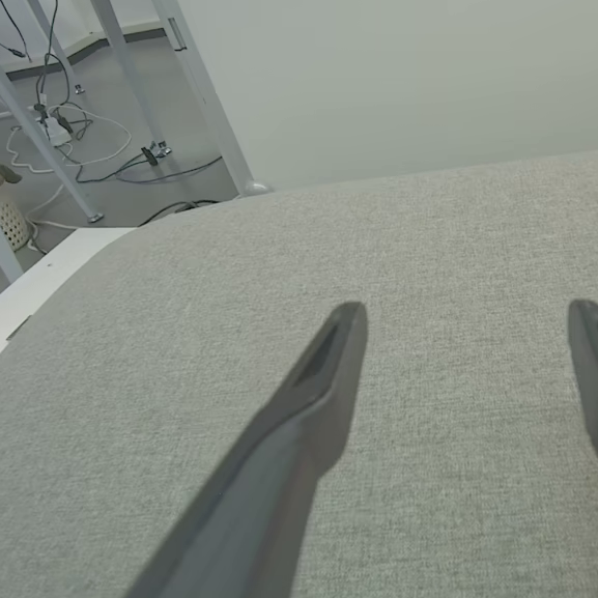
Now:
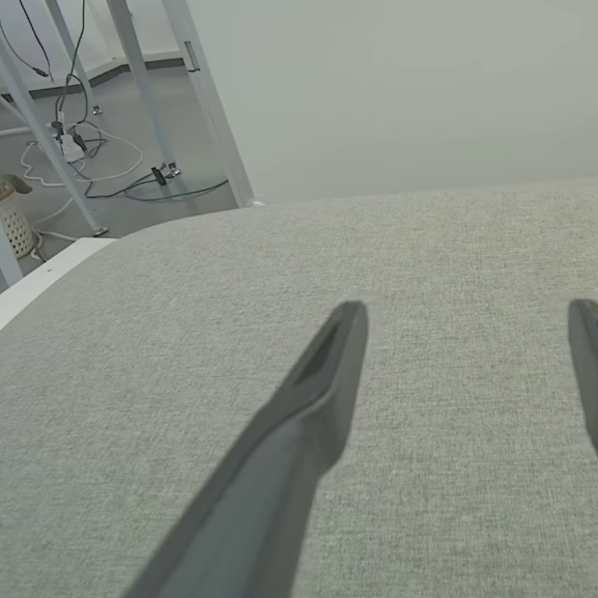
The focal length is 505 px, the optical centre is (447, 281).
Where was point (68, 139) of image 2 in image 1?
[53, 122]
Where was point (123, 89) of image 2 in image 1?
[104, 65]
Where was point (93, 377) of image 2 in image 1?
[114, 396]
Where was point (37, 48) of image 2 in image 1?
[11, 27]
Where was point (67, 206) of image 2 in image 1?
[59, 193]
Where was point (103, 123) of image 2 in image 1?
[86, 103]
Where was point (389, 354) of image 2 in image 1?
[423, 361]
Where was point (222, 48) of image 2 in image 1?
[208, 23]
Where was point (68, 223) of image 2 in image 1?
[62, 210]
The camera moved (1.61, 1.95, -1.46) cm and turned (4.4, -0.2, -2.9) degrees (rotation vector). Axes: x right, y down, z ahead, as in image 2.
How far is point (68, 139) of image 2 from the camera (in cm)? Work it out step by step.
Same point in image 1: (53, 122)
Lens distortion: too large to triangulate
Depth by eye ≈ 178.2 cm
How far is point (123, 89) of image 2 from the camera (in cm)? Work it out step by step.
Same point in image 1: (104, 65)
Lens distortion: too large to triangulate
Depth by eye ≈ 246.3 cm
